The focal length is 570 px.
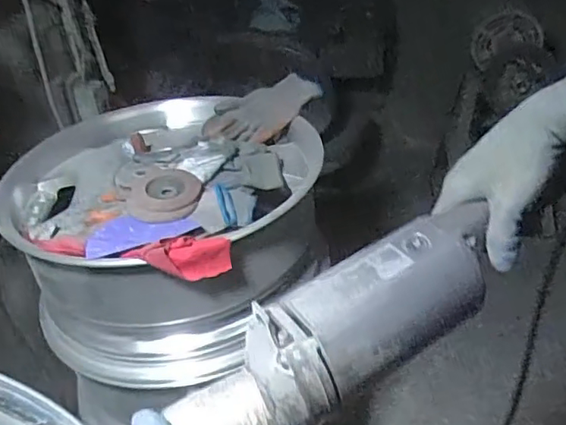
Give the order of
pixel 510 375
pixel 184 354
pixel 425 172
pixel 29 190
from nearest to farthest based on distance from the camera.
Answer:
pixel 184 354, pixel 29 190, pixel 510 375, pixel 425 172

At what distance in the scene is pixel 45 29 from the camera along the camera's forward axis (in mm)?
1107

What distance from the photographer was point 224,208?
759mm

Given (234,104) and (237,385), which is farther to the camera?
(234,104)

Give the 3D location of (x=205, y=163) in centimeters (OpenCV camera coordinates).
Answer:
(-11.5, -7.3, 85.2)

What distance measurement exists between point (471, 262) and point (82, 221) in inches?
21.19

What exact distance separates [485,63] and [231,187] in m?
1.056

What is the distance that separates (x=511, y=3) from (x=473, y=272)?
3.999 ft

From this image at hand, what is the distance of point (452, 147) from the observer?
211.7 centimetres

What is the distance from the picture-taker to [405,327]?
17.98 inches

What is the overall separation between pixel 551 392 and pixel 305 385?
1259mm

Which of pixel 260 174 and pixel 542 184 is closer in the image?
pixel 542 184

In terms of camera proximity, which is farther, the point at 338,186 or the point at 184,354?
the point at 338,186

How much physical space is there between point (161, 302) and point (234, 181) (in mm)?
208

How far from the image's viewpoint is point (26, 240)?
74.5cm

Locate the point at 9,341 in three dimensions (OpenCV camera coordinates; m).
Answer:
(-0.509, 0.239, 1.068)

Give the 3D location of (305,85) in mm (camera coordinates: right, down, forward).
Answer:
(39, -223, 1008)

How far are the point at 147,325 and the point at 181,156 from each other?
0.841ft

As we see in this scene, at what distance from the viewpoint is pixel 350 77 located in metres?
1.867

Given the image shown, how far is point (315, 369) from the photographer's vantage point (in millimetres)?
424

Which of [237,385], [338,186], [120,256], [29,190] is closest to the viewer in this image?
[237,385]

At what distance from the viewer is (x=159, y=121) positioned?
1.050m

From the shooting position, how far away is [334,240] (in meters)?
2.075
